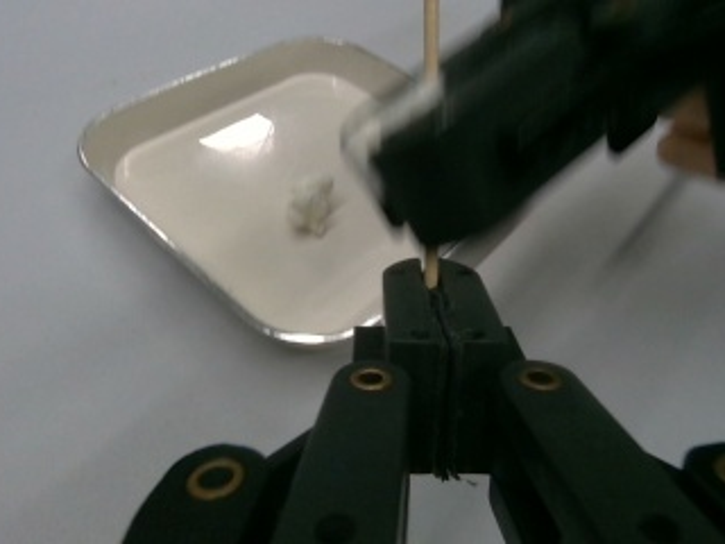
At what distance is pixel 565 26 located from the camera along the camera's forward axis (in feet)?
0.27

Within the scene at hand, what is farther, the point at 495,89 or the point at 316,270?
the point at 316,270

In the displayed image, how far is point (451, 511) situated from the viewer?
0.457 ft

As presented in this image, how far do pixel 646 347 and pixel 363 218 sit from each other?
0.393 ft

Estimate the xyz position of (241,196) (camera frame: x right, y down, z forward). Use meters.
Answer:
(-0.051, -0.032, 0.209)

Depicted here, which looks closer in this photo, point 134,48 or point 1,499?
point 1,499

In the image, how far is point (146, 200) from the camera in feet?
0.67

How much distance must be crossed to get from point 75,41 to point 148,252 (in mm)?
167

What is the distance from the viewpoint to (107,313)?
0.17 metres

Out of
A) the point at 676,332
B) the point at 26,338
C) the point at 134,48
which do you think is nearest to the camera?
the point at 26,338

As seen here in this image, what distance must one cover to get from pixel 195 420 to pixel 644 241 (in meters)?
0.20

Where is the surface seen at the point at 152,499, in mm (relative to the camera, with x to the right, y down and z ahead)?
(-23, 25, 54)

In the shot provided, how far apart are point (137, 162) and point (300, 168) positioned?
0.231 feet

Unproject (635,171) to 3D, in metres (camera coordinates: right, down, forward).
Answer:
(0.139, -0.052, 0.246)

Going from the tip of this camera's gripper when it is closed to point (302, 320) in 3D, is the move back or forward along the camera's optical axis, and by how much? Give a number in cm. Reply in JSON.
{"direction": "forward", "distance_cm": 6.0}

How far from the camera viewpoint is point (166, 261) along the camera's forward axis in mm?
187

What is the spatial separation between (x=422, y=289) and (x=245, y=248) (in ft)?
0.37

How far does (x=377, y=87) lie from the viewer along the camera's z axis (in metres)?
0.26

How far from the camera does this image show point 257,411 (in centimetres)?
15.3

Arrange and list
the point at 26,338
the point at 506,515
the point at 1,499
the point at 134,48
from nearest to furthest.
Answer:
the point at 506,515
the point at 1,499
the point at 26,338
the point at 134,48

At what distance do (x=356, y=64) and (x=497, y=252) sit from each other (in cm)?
13.3

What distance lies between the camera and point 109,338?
0.541ft

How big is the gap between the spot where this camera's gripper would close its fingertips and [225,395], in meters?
0.08

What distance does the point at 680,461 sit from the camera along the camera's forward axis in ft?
0.50

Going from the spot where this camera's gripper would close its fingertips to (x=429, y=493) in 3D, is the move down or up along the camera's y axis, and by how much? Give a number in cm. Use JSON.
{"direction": "down", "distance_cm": 5.7}

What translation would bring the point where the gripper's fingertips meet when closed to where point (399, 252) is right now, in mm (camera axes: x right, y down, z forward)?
(2, -15, 83)

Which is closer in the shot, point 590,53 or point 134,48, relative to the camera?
point 590,53
